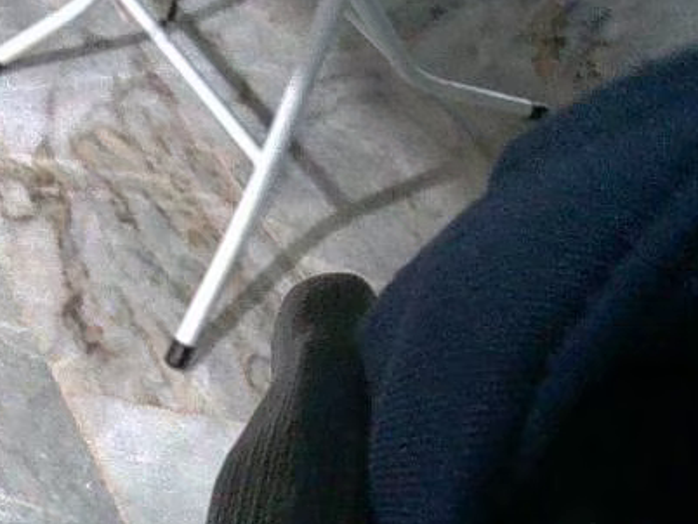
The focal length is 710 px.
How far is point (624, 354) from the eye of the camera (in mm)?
59

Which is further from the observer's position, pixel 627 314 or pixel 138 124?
pixel 138 124

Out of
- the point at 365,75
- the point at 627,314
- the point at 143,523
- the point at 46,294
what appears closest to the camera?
the point at 627,314

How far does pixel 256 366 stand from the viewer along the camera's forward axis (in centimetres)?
81.9

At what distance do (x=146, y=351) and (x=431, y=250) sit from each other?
802mm

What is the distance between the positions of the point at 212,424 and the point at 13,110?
0.55 metres

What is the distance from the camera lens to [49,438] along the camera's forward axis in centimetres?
78.0

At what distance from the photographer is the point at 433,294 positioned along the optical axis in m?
0.06

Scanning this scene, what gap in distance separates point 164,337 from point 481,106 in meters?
0.54

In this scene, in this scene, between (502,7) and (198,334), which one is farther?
(502,7)

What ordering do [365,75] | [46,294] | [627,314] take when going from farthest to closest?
[365,75]
[46,294]
[627,314]

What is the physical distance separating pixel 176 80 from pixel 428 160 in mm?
382

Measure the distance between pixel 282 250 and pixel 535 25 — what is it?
0.54 meters

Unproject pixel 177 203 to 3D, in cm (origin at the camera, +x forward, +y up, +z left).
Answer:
(92.0, 7.6, 22.5)

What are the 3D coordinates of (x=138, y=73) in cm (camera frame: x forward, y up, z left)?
(101.9, 27.4, 30.7)

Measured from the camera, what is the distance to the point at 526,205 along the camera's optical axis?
0.06m

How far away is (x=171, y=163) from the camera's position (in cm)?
94.8

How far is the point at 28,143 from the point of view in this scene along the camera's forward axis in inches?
37.80

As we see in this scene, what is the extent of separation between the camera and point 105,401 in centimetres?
79.9

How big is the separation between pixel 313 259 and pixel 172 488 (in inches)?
12.41

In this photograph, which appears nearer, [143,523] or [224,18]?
[143,523]

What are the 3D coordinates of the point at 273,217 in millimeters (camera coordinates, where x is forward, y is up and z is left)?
(909, 57, 98)

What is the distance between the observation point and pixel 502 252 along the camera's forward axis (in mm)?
62
